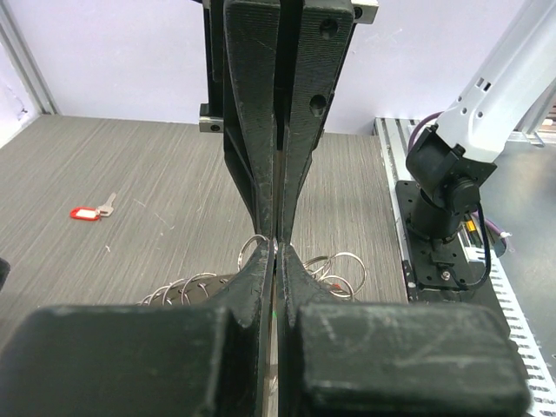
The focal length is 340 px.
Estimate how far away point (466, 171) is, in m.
0.368
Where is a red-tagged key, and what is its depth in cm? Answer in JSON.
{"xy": [82, 213], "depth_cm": 50.5}
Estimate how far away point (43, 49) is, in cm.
66.9
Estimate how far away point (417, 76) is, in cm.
64.4
